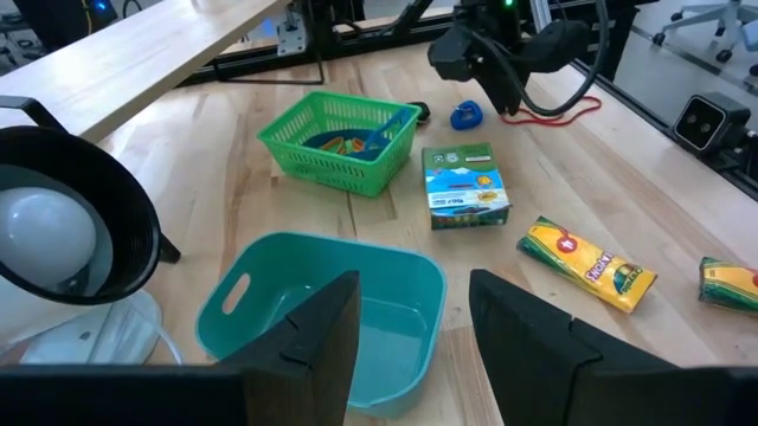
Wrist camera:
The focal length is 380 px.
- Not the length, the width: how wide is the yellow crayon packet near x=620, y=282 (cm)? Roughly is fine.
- 3 cm.
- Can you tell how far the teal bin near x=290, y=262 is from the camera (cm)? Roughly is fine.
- 31 cm.
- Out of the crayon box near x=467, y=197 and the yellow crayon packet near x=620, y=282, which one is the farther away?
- The crayon box.
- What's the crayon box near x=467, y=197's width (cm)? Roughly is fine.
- 7 cm.
